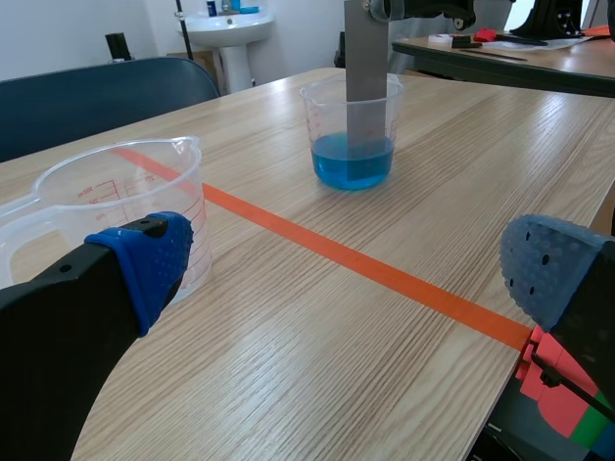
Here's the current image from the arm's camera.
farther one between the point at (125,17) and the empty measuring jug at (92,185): The point at (125,17)
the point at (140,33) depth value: 218.2 centimetres
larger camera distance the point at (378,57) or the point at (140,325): The point at (378,57)
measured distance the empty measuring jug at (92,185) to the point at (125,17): 231.6 centimetres
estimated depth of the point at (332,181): 36.3 centimetres
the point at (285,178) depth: 40.2 centimetres
